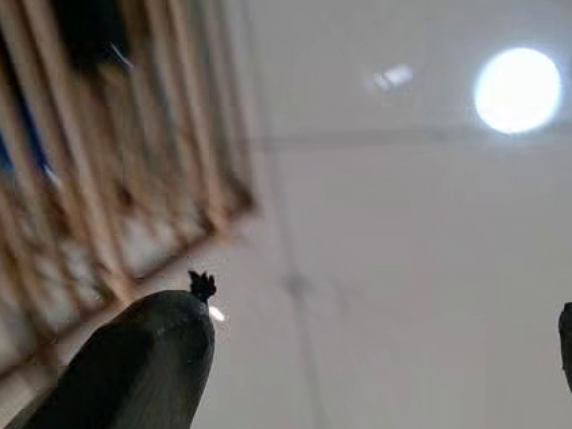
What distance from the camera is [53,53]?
0.48 m

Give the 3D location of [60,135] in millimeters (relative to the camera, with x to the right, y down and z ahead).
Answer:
(-196, -68, 510)

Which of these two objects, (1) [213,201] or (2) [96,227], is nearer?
(2) [96,227]

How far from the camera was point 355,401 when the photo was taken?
0.86 meters

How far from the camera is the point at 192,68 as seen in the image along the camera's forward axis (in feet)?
2.21

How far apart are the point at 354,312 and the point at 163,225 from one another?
0.32 meters

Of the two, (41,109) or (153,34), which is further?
(153,34)

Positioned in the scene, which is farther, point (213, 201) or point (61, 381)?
point (213, 201)

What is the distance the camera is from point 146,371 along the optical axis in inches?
2.81

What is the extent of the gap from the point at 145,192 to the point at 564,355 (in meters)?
0.56

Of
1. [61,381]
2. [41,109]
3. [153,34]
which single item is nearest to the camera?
[61,381]

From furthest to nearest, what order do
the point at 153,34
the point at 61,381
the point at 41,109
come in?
the point at 153,34 → the point at 41,109 → the point at 61,381

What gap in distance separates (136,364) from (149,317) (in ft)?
0.04

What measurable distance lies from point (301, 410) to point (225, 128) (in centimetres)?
49.3

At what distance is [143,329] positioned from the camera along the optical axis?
77 millimetres

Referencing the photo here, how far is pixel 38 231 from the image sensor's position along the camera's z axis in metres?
0.52

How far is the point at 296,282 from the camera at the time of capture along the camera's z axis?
0.82 meters

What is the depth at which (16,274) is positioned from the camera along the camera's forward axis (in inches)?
20.36

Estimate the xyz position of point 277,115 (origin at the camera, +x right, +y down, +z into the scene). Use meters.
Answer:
(-0.010, -0.124, 0.711)

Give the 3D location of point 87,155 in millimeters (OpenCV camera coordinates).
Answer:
(-180, -52, 526)

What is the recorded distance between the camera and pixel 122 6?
59.0 centimetres

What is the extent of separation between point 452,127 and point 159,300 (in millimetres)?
616

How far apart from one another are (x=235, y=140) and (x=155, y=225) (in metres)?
0.19
